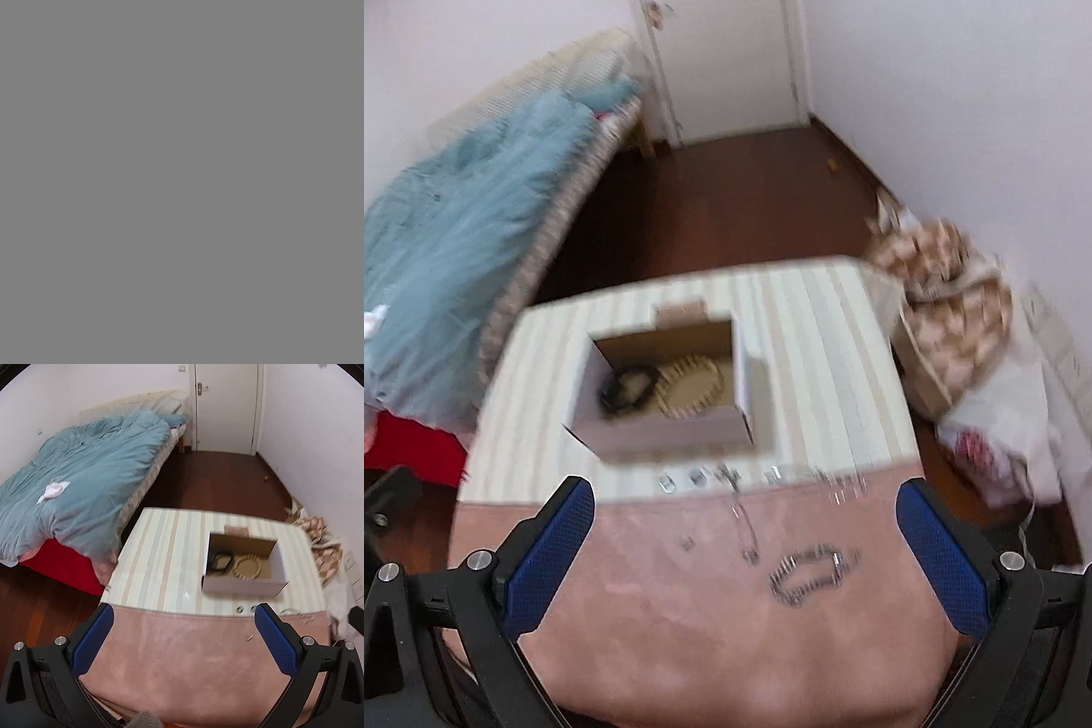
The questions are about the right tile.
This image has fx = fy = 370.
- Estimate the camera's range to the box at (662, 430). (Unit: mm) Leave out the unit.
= 350
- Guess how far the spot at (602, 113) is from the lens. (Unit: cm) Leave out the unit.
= 141.5
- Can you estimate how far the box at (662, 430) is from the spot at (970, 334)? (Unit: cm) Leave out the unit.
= 66.0
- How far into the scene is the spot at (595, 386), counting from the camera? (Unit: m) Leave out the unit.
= 0.408
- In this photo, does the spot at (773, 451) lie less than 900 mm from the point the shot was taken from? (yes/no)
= yes
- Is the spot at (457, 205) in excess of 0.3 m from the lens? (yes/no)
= yes
